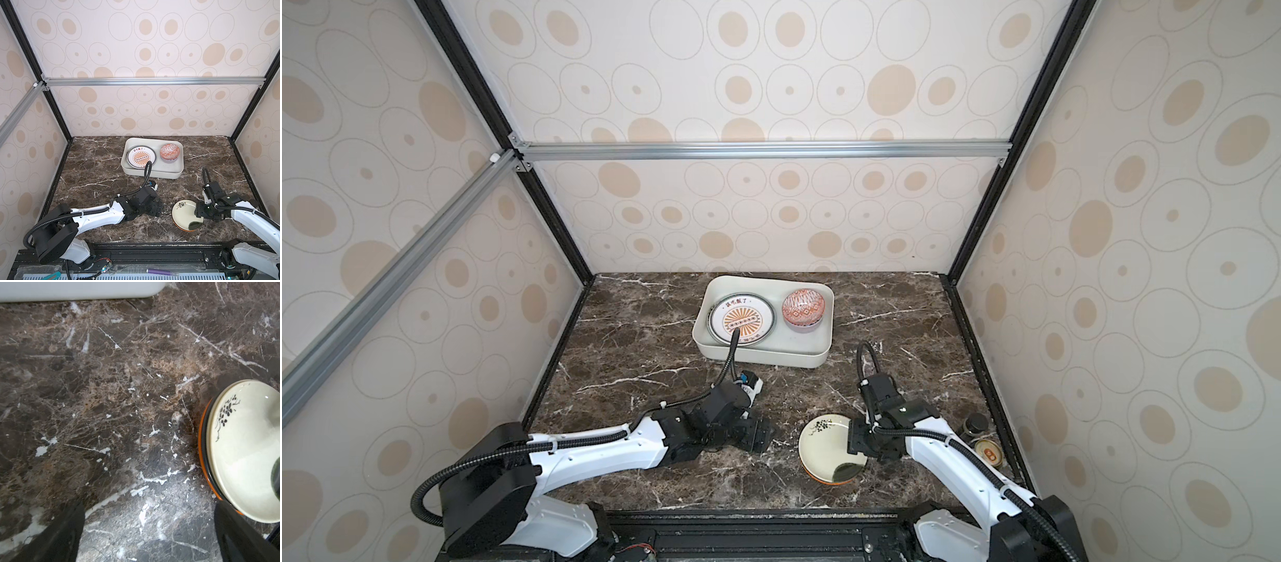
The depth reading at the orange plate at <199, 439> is 7 inches.
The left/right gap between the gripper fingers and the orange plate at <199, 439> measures 2 inches to the right.
